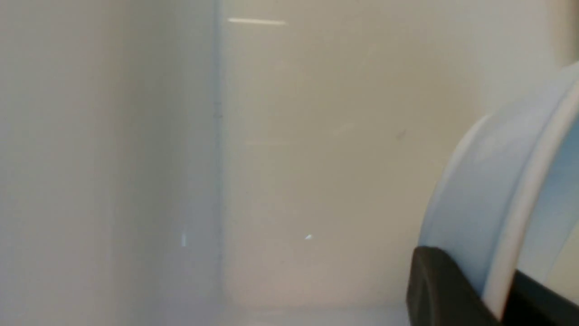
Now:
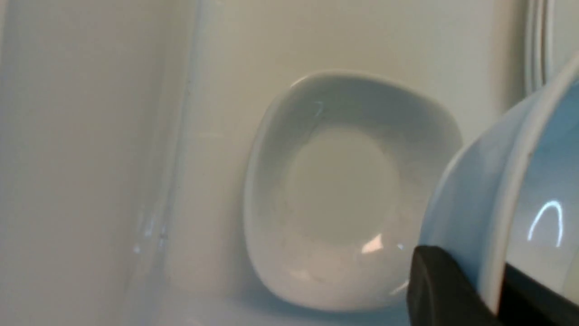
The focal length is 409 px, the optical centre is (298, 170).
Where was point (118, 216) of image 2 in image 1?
[172, 241]
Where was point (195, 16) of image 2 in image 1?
[219, 38]
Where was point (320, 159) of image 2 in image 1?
[363, 161]
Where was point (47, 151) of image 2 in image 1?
[102, 188]
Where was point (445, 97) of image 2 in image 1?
[499, 74]
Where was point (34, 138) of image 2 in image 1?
[89, 177]
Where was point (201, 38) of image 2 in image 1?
[227, 59]
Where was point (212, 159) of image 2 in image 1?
[252, 176]
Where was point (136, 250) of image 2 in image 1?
[192, 271]
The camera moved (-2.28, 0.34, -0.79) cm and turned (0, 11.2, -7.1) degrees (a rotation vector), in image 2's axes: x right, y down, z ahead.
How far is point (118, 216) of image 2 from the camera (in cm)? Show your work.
In image 1: (172, 241)
Lens distortion: small
Without the rotation = (172, 241) rotated by (0, -11.2, 7.1) degrees = (69, 224)
Shift in x = 69 - 118 = -49 px
Pixels from centre = 69 - 298 = -229 px
Depth = (focal length · move right - pixels from centre · move ahead) / shift = (409 · (-2.28) - (-229) · (-0.79)) / (-49) = (-932.52 - 180.91) / (-49) = -1113.43 / (-49) = 22.7 cm
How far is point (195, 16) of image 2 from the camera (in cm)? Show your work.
In image 1: (219, 38)
Lens distortion: small
Without the rotation = (219, 38) rotated by (0, -11.2, 7.1) degrees = (150, 16)
Shift in x = 150 - 195 = -45 px
Pixels from centre = 150 - 298 = -148 px
Depth = (focal length · move right - pixels from centre · move ahead) / shift = (409 · (-2.28) - (-148) · (-0.79)) / (-45) = (-932.52 - 116.92) / (-45) = -1049.44 / (-45) = 23.3 cm
